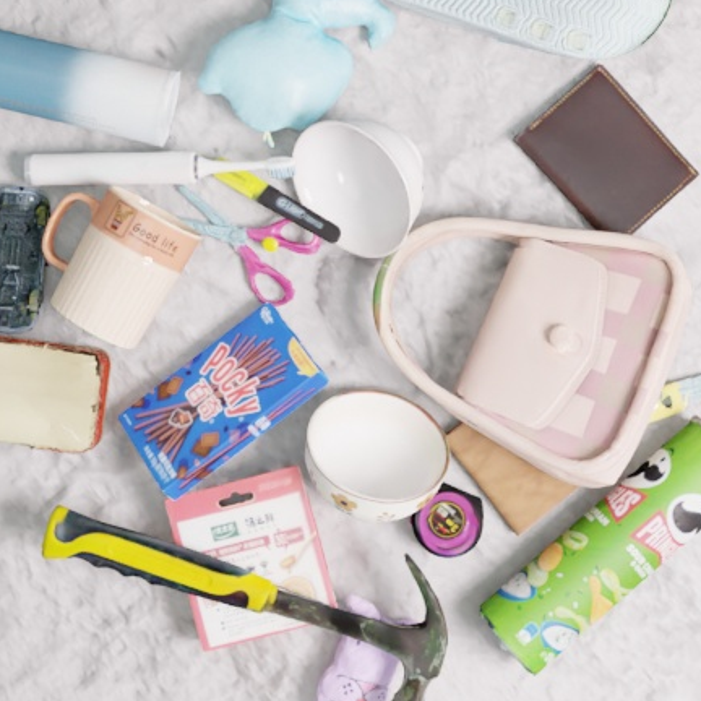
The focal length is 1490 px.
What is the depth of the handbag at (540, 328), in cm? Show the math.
Edge pixels: (371, 304), (688, 304)
Actual size across the view ≈ 24.8 cm
Apparent size = 688 − 371 = 317 px
Distance from the camera = focal length × actual size / apparent size = 1490 × 24.8 / 317 = 116.6 cm
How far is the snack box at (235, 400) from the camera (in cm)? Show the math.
Edge pixels: (141, 460), (299, 341)
Actual size across the view ≈ 15.7 cm
Apparent size = √((299 − 141)² + (460 − 341)²) = 198 px
Distance from the camera = focal length × actual size / apparent size = 1490 × 15.7 / 198 = 118.1 cm
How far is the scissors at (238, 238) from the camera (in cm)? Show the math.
Edge pixels: (176, 185), (305, 255)
Actual size across the view ≈ 12.0 cm
Apparent size = √((305 − 176)² + (255 − 185)²) = 147 px
Distance from the camera = focal length × actual size / apparent size = 1490 × 12.0 / 147 = 121.6 cm
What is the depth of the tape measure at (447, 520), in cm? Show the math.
Edge pixels: (447, 483), (447, 557)
Actual size across the view ≈ 5.9 cm
Apparent size = 557 − 483 = 74 px
Distance from the camera = focal length × actual size / apparent size = 1490 × 5.9 / 74 = 118.8 cm
